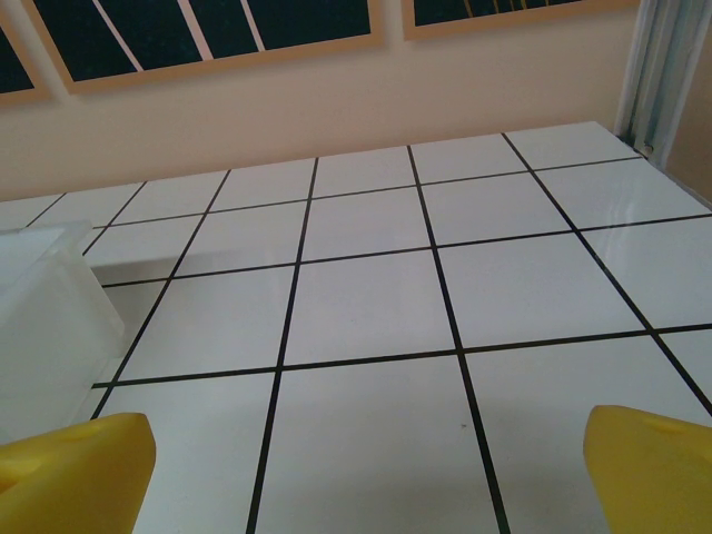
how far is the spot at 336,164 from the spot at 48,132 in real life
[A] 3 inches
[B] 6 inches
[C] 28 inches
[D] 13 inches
D
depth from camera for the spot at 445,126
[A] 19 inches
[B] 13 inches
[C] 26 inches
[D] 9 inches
A
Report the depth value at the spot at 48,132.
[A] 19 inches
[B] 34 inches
A
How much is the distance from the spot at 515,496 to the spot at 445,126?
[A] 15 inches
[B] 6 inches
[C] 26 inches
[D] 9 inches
A
